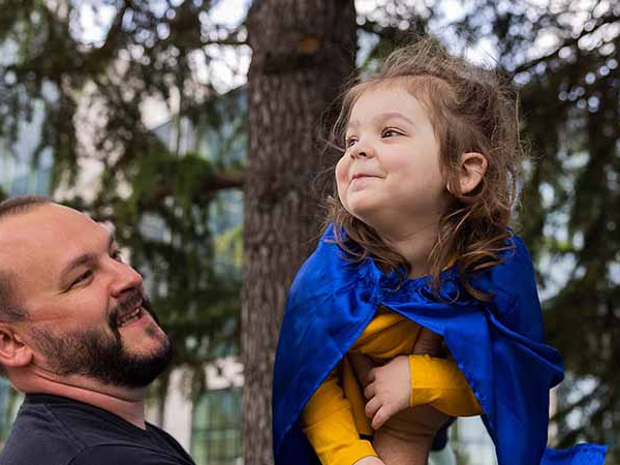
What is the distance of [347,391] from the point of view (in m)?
2.25

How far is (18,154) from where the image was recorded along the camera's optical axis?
6.24 meters

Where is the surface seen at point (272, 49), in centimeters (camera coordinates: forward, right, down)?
(377, -15, -72)

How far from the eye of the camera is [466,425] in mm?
17876

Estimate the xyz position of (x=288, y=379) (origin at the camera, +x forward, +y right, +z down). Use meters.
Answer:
(2.21, -0.05, 0.34)

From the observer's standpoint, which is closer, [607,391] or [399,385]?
[399,385]

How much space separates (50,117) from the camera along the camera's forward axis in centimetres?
600

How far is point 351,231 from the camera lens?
2.26m

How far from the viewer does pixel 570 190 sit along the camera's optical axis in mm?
5704

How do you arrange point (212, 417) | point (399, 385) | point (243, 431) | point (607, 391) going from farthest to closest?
point (212, 417)
point (607, 391)
point (243, 431)
point (399, 385)

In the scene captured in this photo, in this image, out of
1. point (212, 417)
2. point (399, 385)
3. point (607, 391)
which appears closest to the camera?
point (399, 385)

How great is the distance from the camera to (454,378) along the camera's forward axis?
213cm

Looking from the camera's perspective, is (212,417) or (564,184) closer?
(564,184)

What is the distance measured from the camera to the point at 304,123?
3707 mm

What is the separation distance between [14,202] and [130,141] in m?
3.59

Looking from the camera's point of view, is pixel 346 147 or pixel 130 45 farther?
pixel 130 45

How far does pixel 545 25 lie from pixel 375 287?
3.44 m

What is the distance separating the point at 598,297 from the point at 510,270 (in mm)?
3589

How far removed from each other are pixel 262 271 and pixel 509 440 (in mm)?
1720

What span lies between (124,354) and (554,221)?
397 cm

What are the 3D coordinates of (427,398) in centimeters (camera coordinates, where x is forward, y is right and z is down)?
(210, 26, 36)

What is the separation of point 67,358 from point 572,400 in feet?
15.3

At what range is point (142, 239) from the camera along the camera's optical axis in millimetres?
6176
